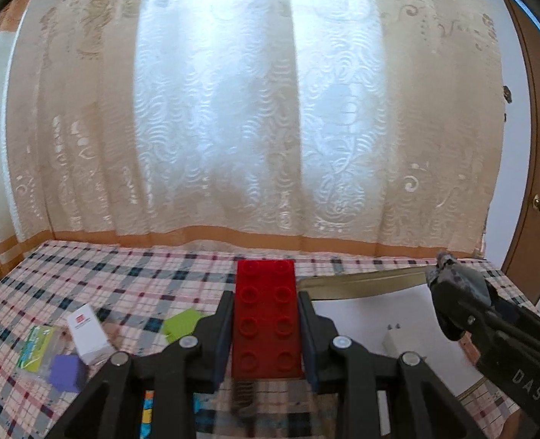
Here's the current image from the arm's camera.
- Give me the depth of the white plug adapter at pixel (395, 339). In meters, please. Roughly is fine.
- 0.20 meters
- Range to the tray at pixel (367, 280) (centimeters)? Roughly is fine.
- 29 centimeters
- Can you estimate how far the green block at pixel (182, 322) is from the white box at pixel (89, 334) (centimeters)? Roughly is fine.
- 11 centimeters
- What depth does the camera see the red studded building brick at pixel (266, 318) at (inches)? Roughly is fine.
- 4 inches
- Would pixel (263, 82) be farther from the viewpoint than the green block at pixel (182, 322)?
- Yes
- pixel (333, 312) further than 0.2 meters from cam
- Yes
